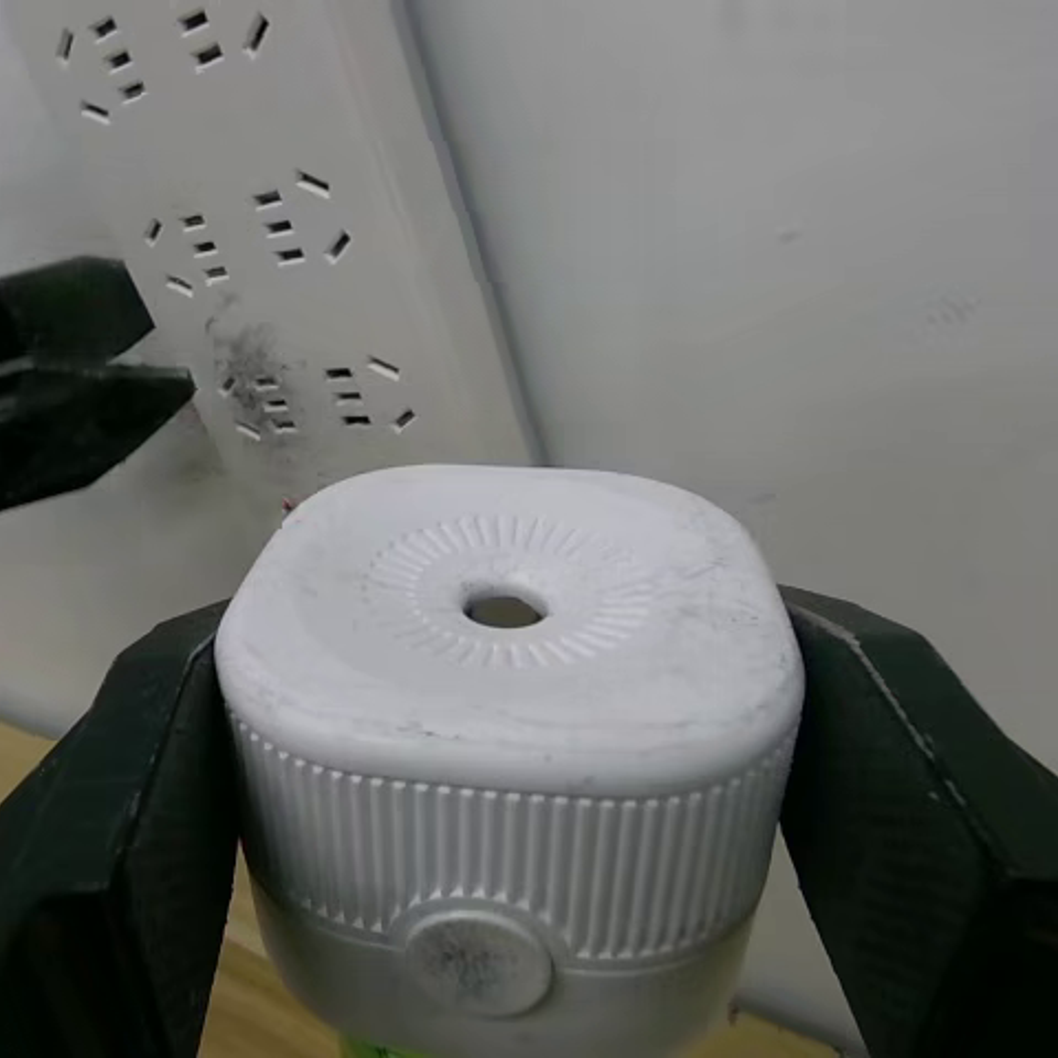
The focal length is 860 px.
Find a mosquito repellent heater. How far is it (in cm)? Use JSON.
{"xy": [514, 728], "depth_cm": 6.8}
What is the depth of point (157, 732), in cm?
6.9
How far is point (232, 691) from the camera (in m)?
0.076
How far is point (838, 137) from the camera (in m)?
0.154
